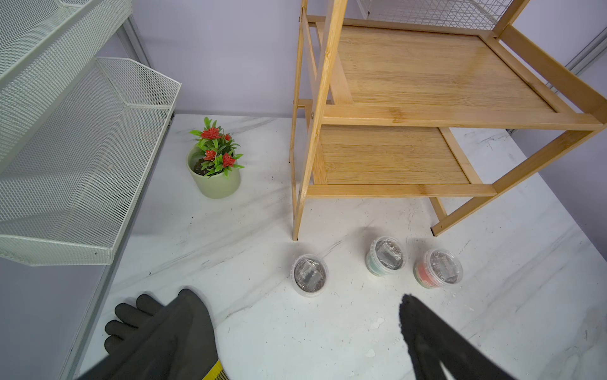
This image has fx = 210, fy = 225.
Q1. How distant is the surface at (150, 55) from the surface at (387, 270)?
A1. approx. 74.3 cm

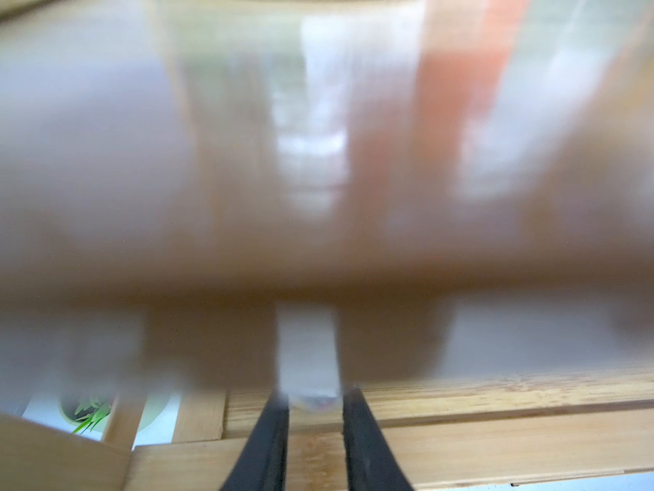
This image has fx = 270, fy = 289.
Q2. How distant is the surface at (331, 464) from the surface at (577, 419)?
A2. approx. 11.1 cm

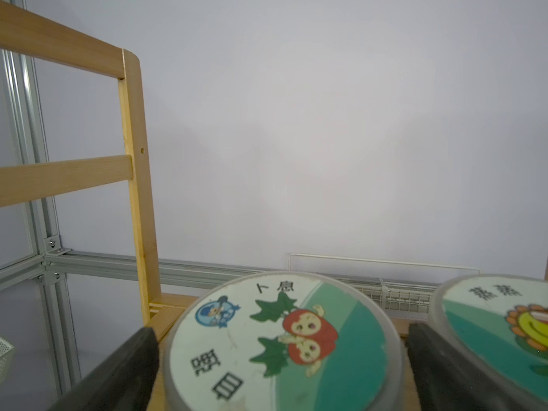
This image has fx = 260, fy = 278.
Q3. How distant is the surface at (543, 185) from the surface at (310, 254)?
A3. approx. 32.5 cm

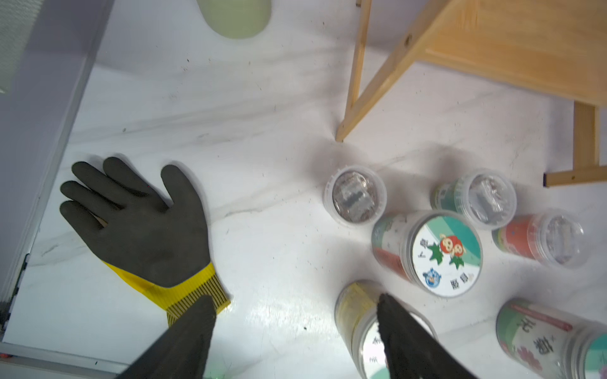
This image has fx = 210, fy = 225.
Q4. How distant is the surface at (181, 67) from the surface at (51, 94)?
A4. approx. 16.1 cm

